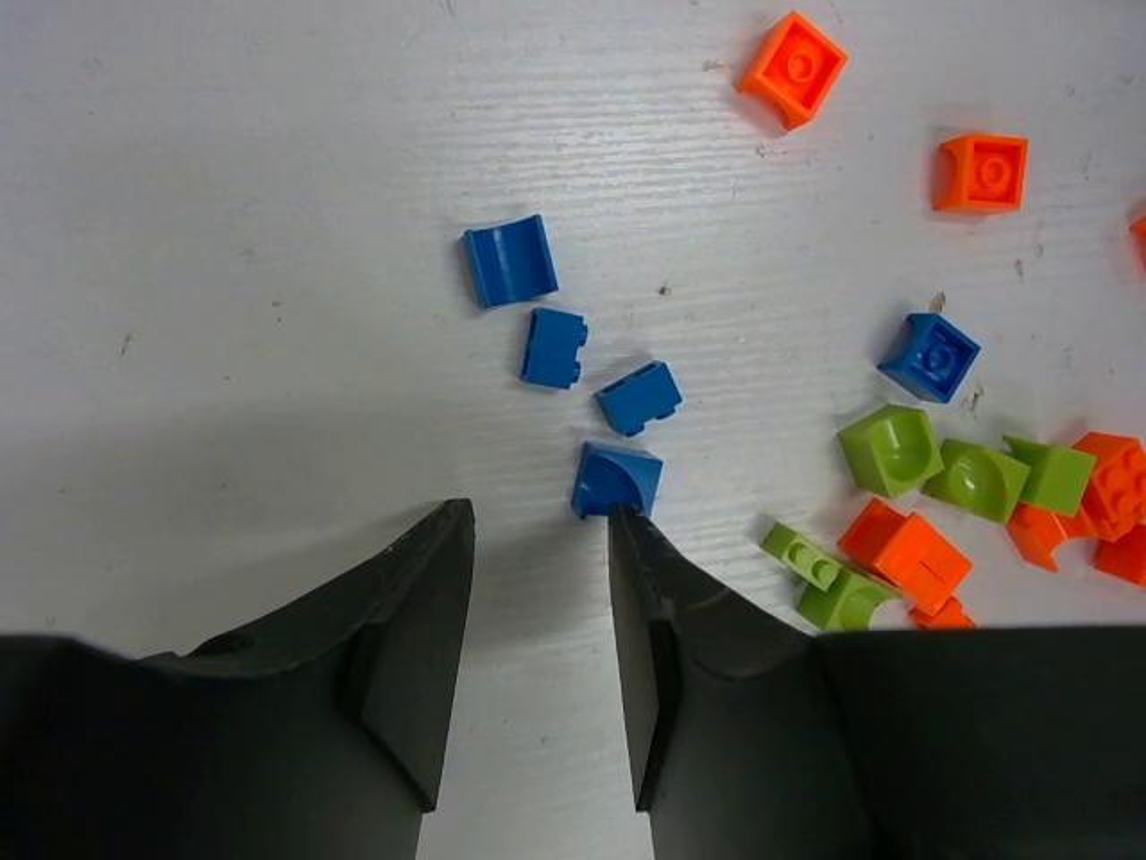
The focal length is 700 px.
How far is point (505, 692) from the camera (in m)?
0.163
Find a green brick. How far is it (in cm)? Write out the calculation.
Location: (889, 447)
Edge pixels: (851, 467), (931, 435)
Span in the image = √((931 − 851)² + (467 − 435)²) = 86 px
Actual span ≈ 1.9 cm
Distance from the camera = focal length × actual span ÷ span in the image = 700 × 1.9 ÷ 86 = 15.5 cm
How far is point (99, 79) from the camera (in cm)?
12.7
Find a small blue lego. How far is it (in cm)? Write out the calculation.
Location: (933, 362)
Edge pixels: (909, 390), (950, 323)
Span in the image = √((950 − 909)² + (390 − 323)²) = 79 px
Actual span ≈ 1.8 cm
Distance from the camera = focal length × actual span ÷ span in the image = 700 × 1.8 ÷ 79 = 15.9 cm
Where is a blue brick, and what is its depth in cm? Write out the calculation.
Location: (511, 264)
Edge pixels: (471, 271), (549, 253)
Span in the image = √((549 − 471)² + (271 − 253)²) = 80 px
Actual span ≈ 1.6 cm
Distance from the camera = focal length × actual span ÷ span in the image = 700 × 1.6 ÷ 80 = 14.0 cm
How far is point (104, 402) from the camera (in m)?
0.136
